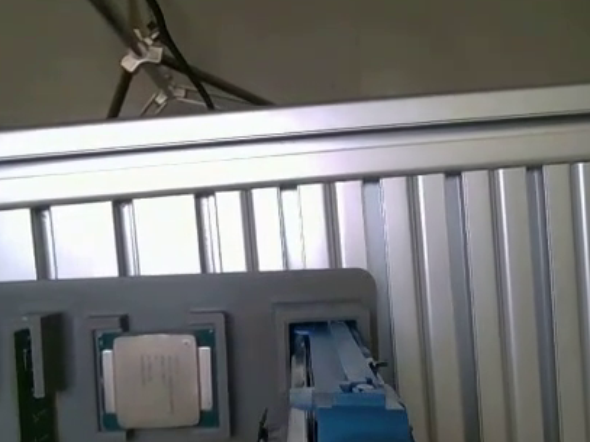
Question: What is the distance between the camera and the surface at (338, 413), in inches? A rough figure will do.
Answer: Around 5 in.

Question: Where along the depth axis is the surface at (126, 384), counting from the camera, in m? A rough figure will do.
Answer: Around 0.26 m.

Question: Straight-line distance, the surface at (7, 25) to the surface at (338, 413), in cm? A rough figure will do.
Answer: Around 121 cm.

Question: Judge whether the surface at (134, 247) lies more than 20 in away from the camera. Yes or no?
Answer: No.

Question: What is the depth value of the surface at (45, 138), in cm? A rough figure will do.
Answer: Around 29 cm.

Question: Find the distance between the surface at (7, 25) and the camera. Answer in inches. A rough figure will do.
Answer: Around 44 in.

